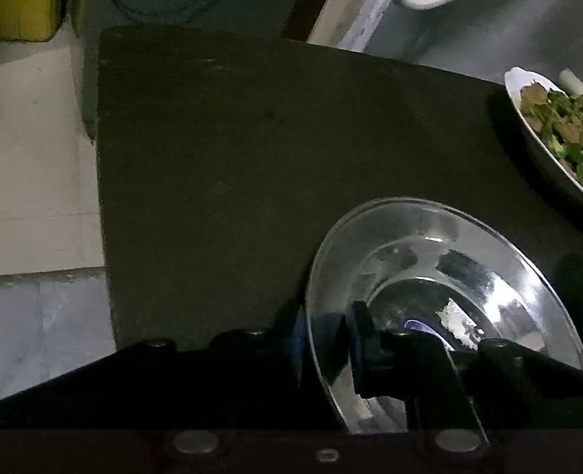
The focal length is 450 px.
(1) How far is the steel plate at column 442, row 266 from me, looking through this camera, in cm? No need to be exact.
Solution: 21 cm
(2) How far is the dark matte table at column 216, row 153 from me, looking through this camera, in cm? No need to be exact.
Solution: 22 cm
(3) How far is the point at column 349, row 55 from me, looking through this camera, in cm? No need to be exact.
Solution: 32 cm
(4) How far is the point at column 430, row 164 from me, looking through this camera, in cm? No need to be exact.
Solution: 28 cm
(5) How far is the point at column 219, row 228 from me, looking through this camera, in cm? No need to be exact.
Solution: 19 cm
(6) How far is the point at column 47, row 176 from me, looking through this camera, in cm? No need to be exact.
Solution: 102 cm
